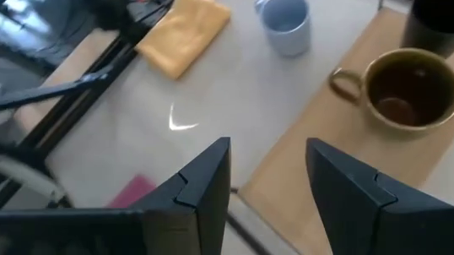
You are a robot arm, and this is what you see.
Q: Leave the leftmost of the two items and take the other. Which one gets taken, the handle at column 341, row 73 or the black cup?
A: The black cup.
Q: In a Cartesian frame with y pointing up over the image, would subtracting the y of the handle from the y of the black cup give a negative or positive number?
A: Positive.
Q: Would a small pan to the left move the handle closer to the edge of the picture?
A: Yes.
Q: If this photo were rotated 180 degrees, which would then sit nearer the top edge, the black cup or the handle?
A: The handle.
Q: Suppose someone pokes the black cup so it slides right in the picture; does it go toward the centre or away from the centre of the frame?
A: Away from the centre.
